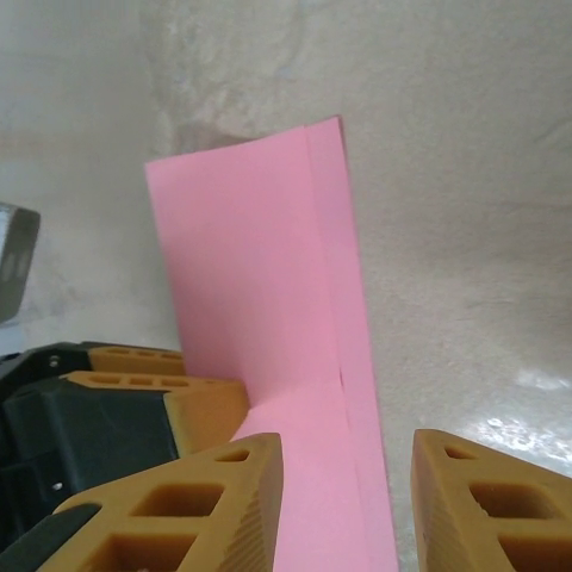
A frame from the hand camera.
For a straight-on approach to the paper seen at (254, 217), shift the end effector 36 millimeters to the left and 15 millimeters up.
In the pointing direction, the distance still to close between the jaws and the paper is 100 millimeters.
